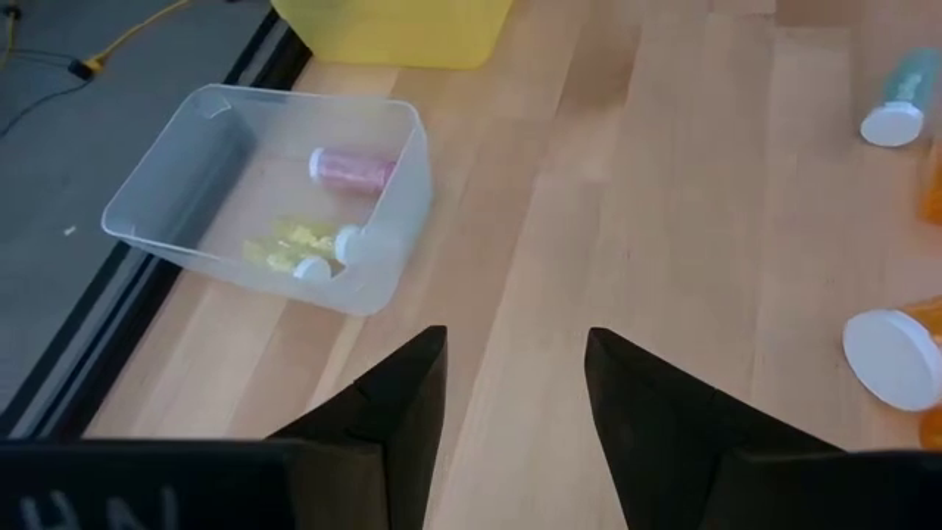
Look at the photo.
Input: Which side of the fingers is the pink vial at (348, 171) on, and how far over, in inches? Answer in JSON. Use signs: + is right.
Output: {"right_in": -4.0}
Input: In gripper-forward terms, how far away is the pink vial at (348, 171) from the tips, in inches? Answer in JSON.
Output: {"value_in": 9.7}
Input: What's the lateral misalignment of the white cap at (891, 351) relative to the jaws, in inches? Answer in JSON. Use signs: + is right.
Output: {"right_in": 6.9}
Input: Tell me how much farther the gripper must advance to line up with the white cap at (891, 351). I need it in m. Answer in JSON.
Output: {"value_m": 0.090}
